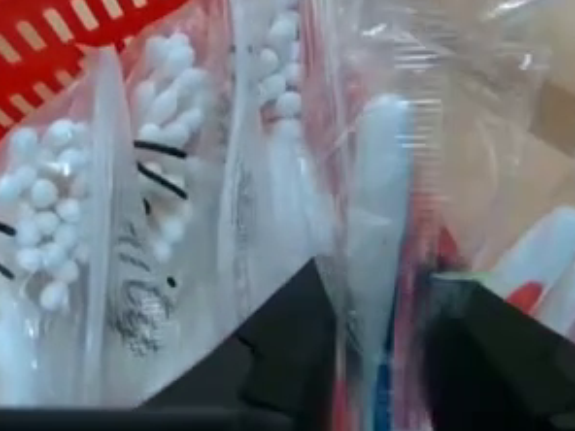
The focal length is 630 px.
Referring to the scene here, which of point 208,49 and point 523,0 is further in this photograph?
point 523,0

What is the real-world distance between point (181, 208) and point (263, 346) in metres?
0.05

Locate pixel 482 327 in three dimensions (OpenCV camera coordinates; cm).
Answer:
(2.4, 1.4, 7.8)

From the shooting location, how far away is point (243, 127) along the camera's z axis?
117mm

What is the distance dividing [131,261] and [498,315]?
69 millimetres

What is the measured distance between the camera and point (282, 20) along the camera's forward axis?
0.12 metres

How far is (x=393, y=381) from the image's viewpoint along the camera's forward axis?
0.327 feet

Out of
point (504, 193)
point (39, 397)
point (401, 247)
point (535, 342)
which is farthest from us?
point (504, 193)

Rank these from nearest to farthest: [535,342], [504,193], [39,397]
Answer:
[535,342] → [39,397] → [504,193]

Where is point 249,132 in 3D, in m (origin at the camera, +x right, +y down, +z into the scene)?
(-0.007, -0.015, 0.117)

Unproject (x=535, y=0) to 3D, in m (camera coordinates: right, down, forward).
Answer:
(0.084, -0.073, 0.205)

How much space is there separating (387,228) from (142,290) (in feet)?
0.16

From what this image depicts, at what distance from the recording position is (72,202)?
0.12 m

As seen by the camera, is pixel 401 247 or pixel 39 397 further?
pixel 39 397

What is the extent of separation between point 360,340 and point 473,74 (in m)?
0.13

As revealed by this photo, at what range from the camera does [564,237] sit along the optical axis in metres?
0.11

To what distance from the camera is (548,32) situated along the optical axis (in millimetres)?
204

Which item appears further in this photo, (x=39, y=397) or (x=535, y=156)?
(x=535, y=156)

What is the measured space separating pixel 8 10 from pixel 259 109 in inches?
2.72

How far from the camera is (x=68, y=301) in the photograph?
0.12m

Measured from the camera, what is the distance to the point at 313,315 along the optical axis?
0.267 feet

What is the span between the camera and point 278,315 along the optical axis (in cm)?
8.1
